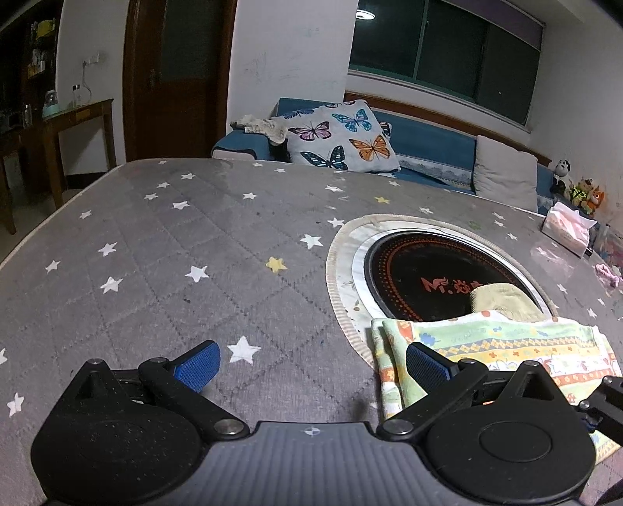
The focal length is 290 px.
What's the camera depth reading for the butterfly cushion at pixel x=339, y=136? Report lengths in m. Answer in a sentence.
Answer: I'd estimate 1.422 m.
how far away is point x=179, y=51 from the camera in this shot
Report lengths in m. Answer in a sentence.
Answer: The depth is 1.519 m.
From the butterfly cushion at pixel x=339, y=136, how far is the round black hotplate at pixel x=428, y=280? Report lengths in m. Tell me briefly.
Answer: Roughly 1.341 m.
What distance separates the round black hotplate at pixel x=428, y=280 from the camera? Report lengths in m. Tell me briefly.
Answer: Approximately 0.302 m.
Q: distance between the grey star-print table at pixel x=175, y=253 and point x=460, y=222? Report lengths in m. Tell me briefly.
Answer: roughly 0.430 m
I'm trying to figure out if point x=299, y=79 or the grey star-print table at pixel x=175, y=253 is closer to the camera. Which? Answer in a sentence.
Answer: It looks like the grey star-print table at pixel x=175, y=253 is nearer.
